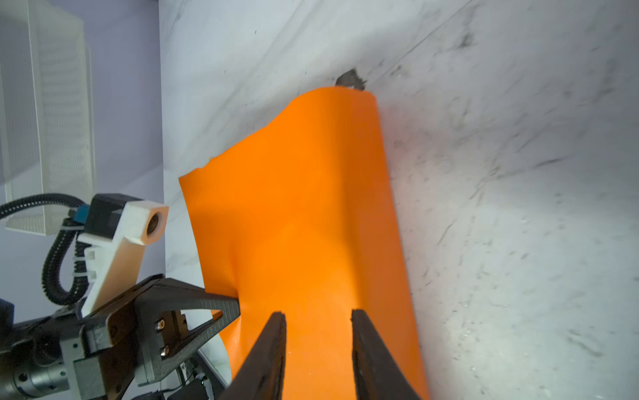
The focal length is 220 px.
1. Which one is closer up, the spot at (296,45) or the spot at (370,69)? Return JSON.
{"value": "spot at (370,69)"}
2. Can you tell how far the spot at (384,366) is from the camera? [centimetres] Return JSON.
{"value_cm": 6.4}
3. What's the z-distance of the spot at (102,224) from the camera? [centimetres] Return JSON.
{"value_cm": 17.7}
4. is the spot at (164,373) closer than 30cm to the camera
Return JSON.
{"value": true}
